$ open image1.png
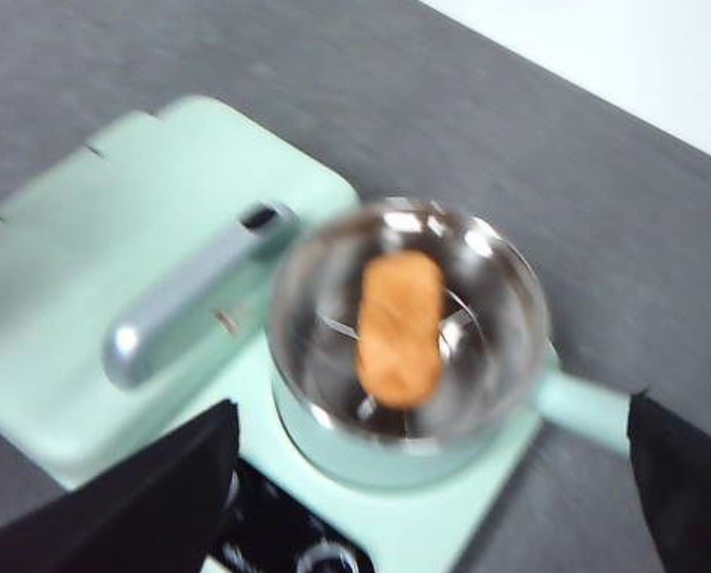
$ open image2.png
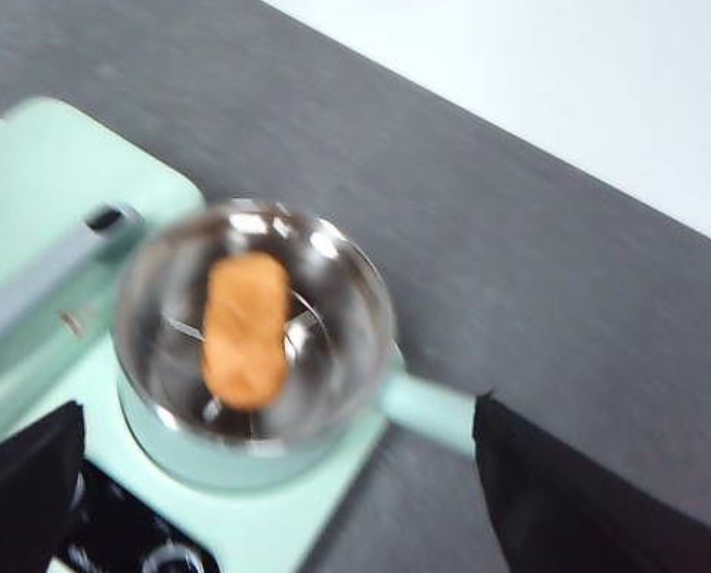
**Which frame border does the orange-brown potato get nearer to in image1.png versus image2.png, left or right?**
right

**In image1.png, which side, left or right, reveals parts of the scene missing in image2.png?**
left

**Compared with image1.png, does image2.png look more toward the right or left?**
right

